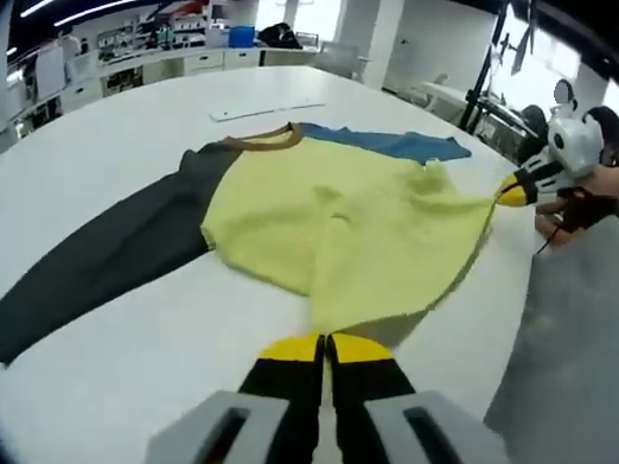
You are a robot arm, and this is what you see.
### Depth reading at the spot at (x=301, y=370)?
about 0.08 m

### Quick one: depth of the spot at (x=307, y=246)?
about 0.23 m

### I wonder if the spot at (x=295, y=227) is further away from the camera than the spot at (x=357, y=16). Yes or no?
no

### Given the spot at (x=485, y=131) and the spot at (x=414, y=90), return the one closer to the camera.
the spot at (x=485, y=131)

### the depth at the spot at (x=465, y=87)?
about 3.29 m

